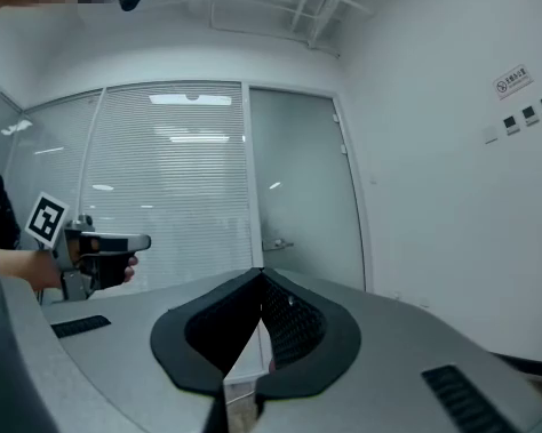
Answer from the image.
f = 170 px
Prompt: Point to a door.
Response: column 304, row 192

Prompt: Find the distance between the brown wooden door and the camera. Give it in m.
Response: I can't tell, because I don't see any brown wooden door.

